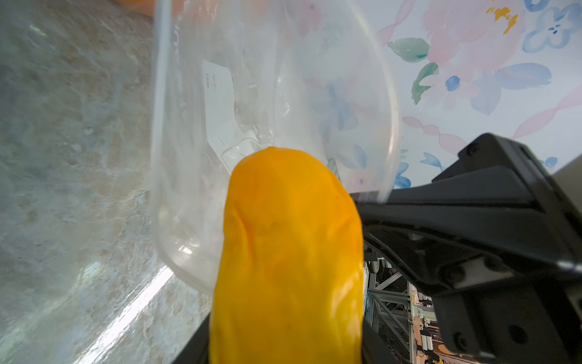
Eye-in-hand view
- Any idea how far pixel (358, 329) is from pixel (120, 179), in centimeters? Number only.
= 22.1
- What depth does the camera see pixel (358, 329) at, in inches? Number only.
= 2.5
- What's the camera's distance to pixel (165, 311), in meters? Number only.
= 0.209
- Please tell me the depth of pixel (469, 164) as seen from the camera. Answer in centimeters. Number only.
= 12.4
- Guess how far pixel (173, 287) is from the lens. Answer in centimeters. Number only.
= 21.7
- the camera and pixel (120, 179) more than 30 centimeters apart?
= Nope.
